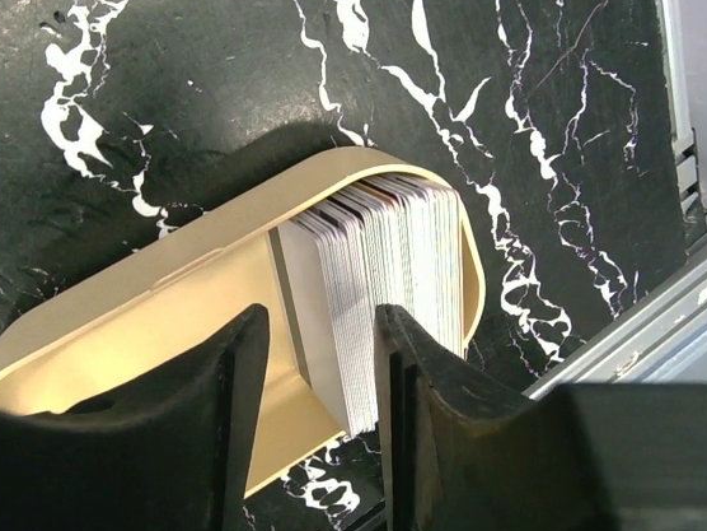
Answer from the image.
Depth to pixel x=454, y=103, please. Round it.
8 in

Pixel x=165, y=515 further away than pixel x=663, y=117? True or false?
false

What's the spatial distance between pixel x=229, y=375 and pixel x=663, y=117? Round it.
11 in

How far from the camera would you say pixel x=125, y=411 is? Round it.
3 in

